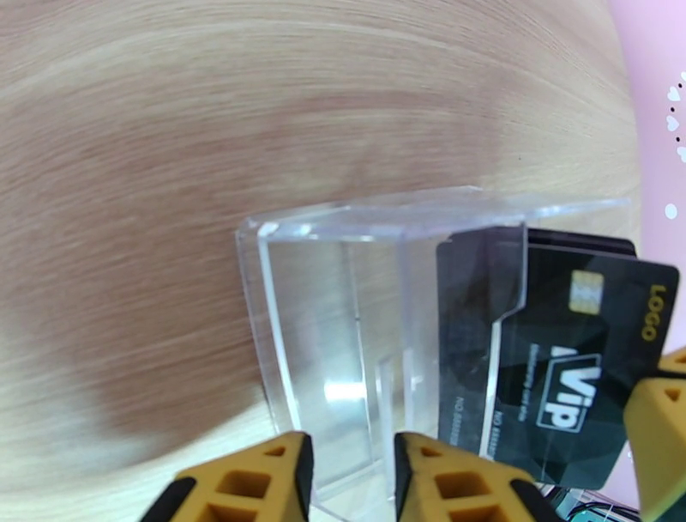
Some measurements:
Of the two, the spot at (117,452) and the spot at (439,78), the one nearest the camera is the spot at (117,452).
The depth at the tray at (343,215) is 0.104 m.
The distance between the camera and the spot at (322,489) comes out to 0.123 m.
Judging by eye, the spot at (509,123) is 0.147 m from the camera.
